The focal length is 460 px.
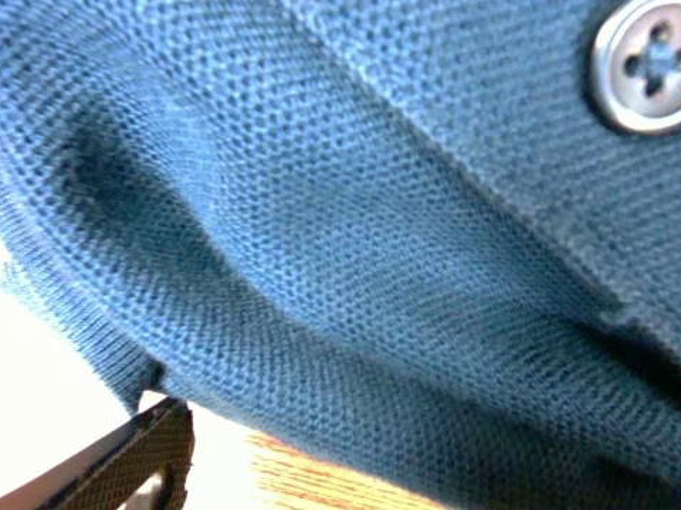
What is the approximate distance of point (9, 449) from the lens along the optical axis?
0.416 ft

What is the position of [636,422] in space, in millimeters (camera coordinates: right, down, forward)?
(41, 23, 60)

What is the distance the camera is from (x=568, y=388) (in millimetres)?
62

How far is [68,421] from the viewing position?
0.126m

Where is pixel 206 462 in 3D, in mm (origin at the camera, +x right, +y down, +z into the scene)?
(-35, 54, 122)

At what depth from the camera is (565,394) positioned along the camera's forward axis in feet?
0.204

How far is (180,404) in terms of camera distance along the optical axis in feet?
0.303

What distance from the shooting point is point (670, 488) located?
0.188ft

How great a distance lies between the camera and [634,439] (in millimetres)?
60

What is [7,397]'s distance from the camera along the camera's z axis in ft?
0.414

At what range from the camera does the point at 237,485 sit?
0.401 feet
